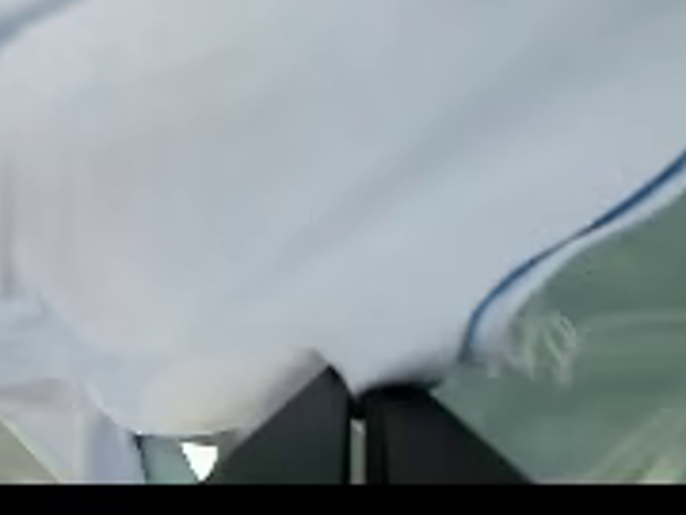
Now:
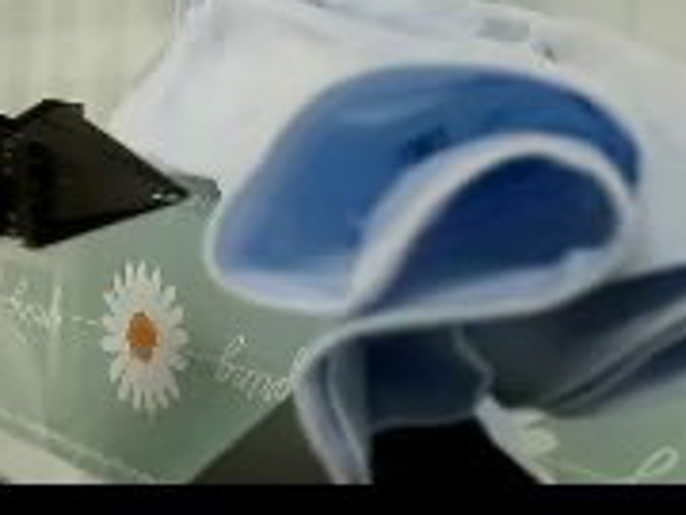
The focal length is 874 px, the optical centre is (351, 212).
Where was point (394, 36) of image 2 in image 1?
out of view
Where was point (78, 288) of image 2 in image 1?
out of view
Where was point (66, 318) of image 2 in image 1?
out of view
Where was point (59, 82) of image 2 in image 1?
out of view
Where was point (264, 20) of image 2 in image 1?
out of view
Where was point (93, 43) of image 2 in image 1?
out of view
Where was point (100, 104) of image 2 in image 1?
out of view
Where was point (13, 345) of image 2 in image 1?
out of view
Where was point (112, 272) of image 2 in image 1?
out of view
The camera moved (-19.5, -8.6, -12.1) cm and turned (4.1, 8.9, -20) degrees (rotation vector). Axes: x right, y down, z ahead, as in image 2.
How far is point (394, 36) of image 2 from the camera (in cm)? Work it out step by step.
In image 1: out of view, so can't triangulate
Depth by eye: about 48.9 cm
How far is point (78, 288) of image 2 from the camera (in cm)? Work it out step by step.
In image 1: out of view, so can't triangulate
Depth by eye: about 74.4 cm
